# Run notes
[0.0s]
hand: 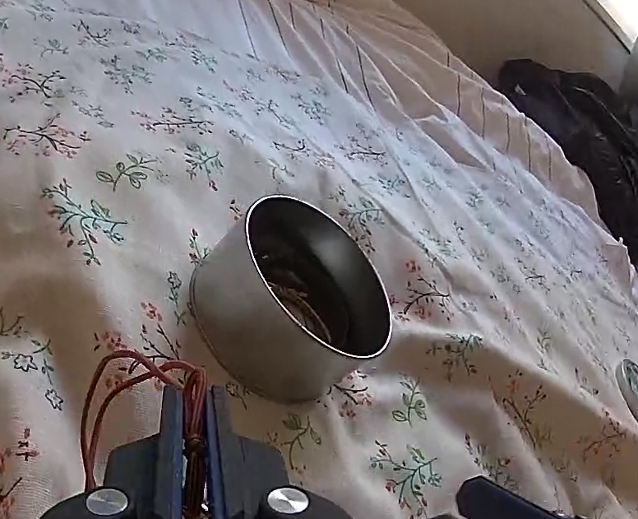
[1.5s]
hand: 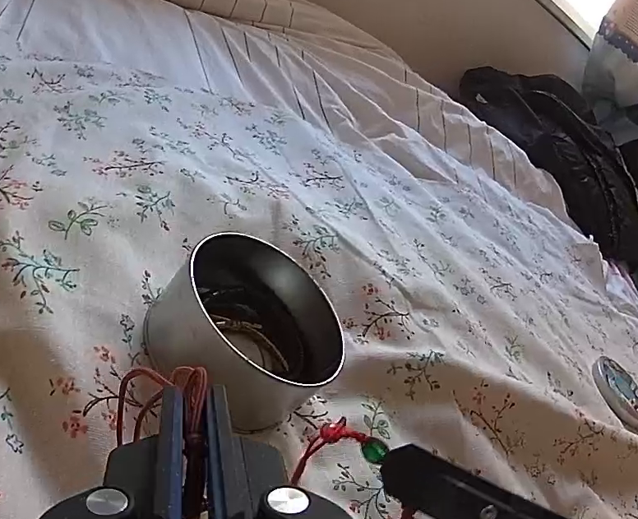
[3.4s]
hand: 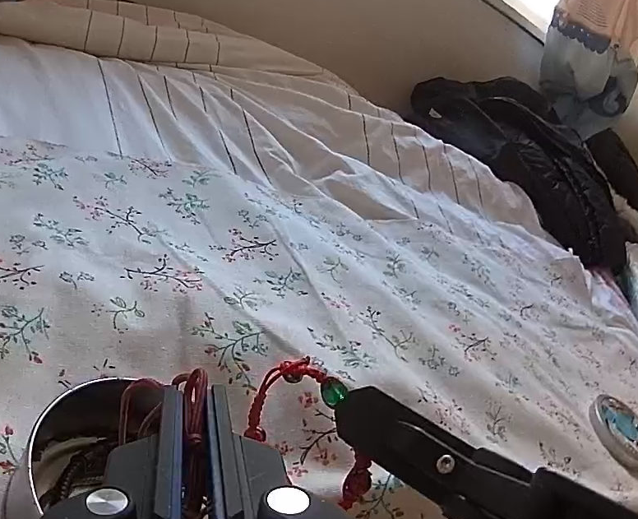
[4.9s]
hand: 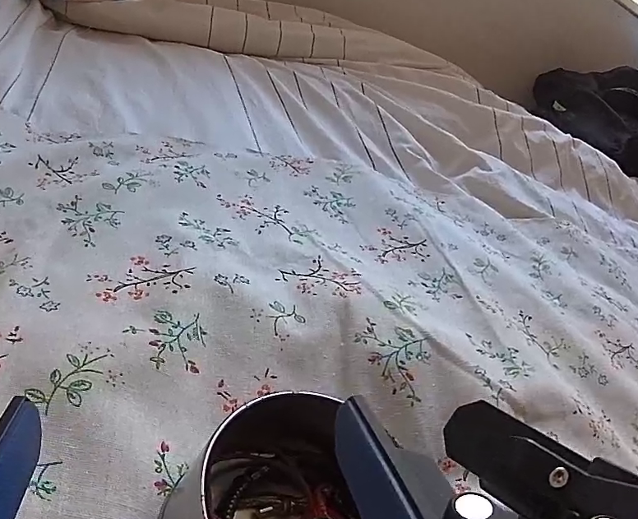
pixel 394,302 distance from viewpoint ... 0.33m
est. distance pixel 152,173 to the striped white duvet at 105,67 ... 0.29m
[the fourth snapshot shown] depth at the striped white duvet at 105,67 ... 0.57m
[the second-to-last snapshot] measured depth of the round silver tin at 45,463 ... 0.18m
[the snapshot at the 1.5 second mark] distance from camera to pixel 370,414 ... 0.30m
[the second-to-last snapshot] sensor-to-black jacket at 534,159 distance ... 0.95m
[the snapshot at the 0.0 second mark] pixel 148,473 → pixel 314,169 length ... 0.32m
